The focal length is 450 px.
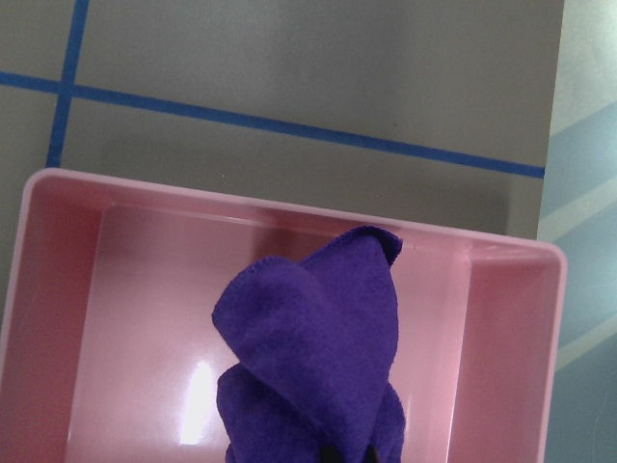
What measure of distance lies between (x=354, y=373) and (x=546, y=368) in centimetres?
17.2

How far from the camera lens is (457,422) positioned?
0.369 metres

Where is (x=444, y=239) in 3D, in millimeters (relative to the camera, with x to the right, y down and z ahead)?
(92, 7, 304)

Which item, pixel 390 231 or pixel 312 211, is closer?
pixel 312 211

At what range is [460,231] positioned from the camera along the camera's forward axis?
0.891 feet

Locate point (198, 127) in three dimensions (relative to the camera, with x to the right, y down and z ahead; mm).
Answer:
(-89, -81, 355)

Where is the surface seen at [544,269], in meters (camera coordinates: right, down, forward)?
(0.158, 0.027, 0.300)

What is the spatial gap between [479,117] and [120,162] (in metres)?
0.299

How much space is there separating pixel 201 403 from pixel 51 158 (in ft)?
0.722

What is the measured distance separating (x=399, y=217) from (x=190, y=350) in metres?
0.200

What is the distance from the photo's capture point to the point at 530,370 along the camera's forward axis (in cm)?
30.0

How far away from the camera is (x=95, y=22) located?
346mm

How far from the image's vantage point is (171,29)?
1.158 feet

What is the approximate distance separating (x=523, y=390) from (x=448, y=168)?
0.596 feet

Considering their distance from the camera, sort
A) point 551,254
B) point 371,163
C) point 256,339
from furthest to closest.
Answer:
1. point 371,163
2. point 551,254
3. point 256,339

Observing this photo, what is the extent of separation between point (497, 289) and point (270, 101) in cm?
23.4

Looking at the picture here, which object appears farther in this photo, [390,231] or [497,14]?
[497,14]

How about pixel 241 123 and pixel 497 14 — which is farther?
pixel 497 14

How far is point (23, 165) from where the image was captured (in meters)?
0.337

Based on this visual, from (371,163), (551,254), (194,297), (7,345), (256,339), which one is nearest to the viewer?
(256,339)

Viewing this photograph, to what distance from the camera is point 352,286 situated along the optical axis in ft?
0.702

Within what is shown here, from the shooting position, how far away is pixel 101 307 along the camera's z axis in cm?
33.7

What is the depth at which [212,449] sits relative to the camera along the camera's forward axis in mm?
346
